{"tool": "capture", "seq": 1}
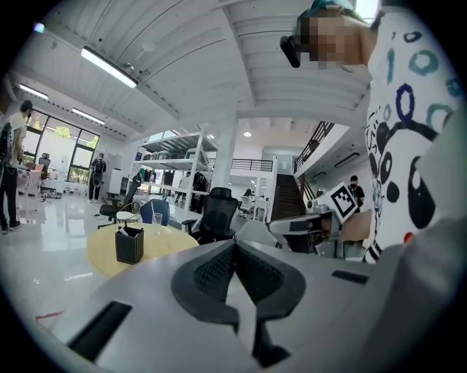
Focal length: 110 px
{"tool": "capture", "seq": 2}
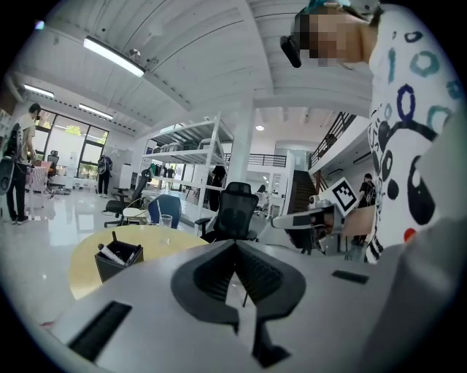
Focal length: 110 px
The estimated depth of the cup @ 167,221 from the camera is 0.46 m.
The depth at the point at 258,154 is 7.57 m.
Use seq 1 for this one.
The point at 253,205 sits 4.33 m from the camera.
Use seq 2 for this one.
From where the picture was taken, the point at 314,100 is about 1.32 m away.
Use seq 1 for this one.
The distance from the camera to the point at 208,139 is 1.71 m.
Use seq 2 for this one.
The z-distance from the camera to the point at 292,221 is 0.20 m.
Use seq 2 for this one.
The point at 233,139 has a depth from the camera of 1.76 m.
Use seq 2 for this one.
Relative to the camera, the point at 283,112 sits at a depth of 5.91 m.
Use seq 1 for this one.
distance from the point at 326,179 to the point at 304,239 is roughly 6.01 m
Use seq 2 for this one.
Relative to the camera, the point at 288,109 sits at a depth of 5.46 m.
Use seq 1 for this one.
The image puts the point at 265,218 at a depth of 3.61 m.
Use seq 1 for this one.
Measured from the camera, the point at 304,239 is 0.21 m away.
